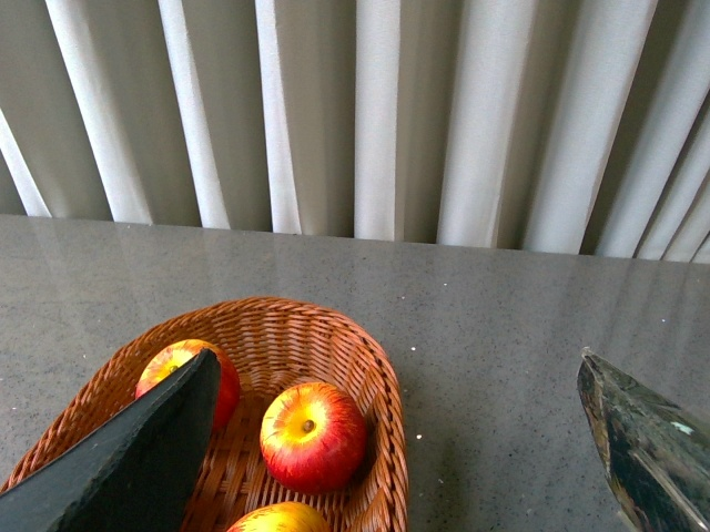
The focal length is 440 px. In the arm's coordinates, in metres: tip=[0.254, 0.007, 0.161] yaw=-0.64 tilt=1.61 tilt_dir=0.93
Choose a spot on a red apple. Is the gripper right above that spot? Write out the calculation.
Red apple: pixel (290, 515)
Where the gripper would land: below the image
Offset right in the image ≈ -0.037 m
Offset up in the image ≈ 0.062 m
Image right, in the arm's axes = (cos(yaw), sin(yaw)) = (cos(-0.64), sin(-0.64)) = (0.802, -0.597)
Image up, in the arm's axes = (-sin(yaw), cos(yaw)) = (0.597, 0.802)
Move = offset right · image right + offset up · image up = -0.037 · (0.802, -0.597) + 0.062 · (0.597, 0.802) = (0.007, 0.072) m
Target = tip + move = (0.254, 0.007) + (0.007, 0.072) = (0.261, 0.079) m
Distance to move = √(0.007² + 0.072²) = 0.072 m
Lined up (within 0.02 m)? 0.072 ≥ 0.02, so no
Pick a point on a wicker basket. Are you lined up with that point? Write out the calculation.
Wicker basket: pixel (282, 343)
Where the gripper would land: below the image
Offset right in the image ≈ -0.070 m
Offset up in the image ≈ 0.255 m
Image right, in the arm's axes = (cos(yaw), sin(yaw)) = (cos(-0.64), sin(-0.64)) = (0.802, -0.597)
Image up, in the arm's axes = (-sin(yaw), cos(yaw)) = (0.597, 0.802)
Move = offset right · image right + offset up · image up = -0.070 · (0.802, -0.597) + 0.255 · (0.597, 0.802) = (0.096, 0.246) m
Target = tip + move = (0.254, 0.007) + (0.096, 0.246) = (0.350, 0.253) m
Distance to move = √(0.096² + 0.246²) = 0.264 m
Lined up (within 0.02 m)? 0.264 ≥ 0.02, so no
